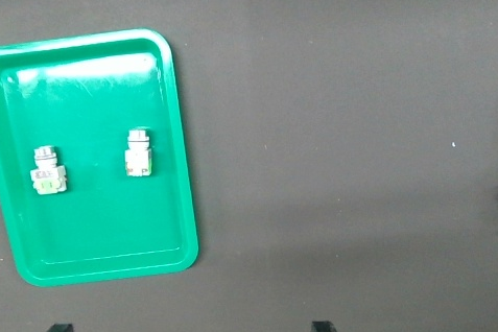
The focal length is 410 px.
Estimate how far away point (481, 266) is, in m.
0.613
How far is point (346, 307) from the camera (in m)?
0.627
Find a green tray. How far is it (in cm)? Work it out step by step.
Location: (74, 93)
Edge pixels: (67, 39), (101, 280)
Size in the image = √((101 - 67)² + (280 - 39)²) = 243 px
Actual size ≈ 33.1 cm
Depth = focal length · actual size / size in the image = 410 · 33.1 / 243 = 55.8 cm
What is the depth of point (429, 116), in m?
0.563
